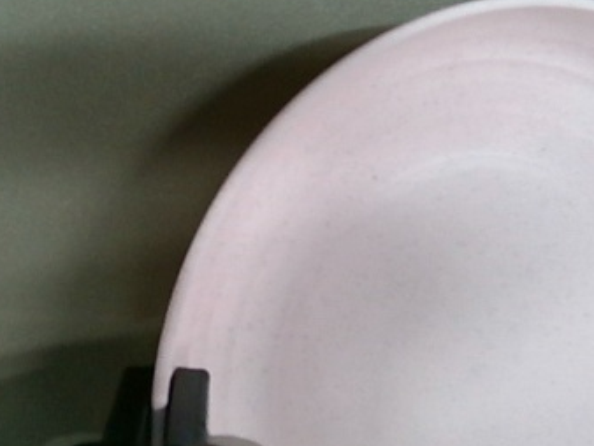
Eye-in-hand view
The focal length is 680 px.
distance camera to the spot at [28, 71] ... 5.5 inches
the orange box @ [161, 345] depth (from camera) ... Not in frame
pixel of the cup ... Not visible
real distance the spot at [276, 143] to the spot at [364, 48] ... 1.1 inches
the spot at [4, 188] / the pale pink plate @ [482, 295] distance ... 4.9 inches
